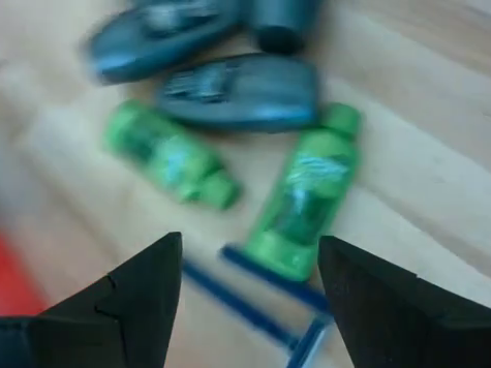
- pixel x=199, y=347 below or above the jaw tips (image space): below
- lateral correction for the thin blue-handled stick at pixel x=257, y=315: right
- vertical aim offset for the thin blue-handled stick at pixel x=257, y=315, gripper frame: 3.2 inches down
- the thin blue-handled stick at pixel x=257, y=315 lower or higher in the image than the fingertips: lower
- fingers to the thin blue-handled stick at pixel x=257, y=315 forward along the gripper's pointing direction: 2.4 inches
